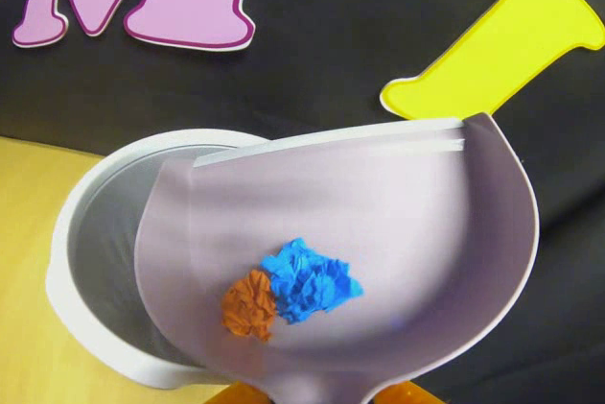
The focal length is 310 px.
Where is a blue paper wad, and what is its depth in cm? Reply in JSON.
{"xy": [306, 281], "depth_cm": 16.2}
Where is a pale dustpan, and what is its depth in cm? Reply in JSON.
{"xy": [390, 206], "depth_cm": 16.7}
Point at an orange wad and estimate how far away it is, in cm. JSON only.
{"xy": [248, 304], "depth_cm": 16.3}
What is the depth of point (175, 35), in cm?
24.1
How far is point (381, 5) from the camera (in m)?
0.204
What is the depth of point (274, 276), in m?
0.166
